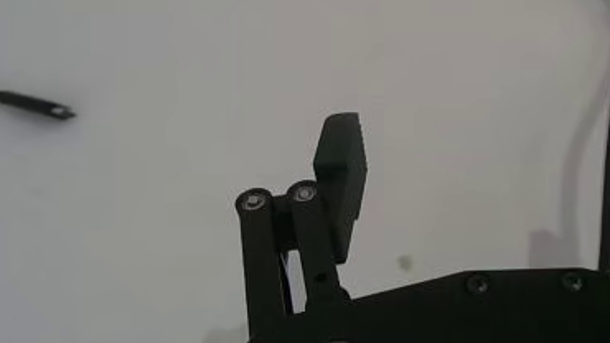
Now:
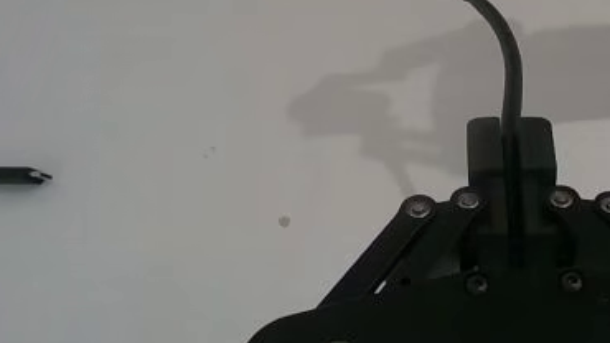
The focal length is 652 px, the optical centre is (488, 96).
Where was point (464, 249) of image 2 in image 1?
moved
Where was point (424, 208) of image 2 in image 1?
on the gripper
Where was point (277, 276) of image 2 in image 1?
hidden
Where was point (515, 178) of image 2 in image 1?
moved
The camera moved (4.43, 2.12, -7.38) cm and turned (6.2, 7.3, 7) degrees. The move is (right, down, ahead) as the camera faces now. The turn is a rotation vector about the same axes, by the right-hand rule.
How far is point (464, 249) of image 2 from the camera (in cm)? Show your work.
In image 1: it moved, so can't triangulate
Depth by eye ≈ 14.2 cm
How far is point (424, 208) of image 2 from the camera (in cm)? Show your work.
In image 1: it moves with the camera, so can't triangulate
Depth by eye ≈ 14.7 cm
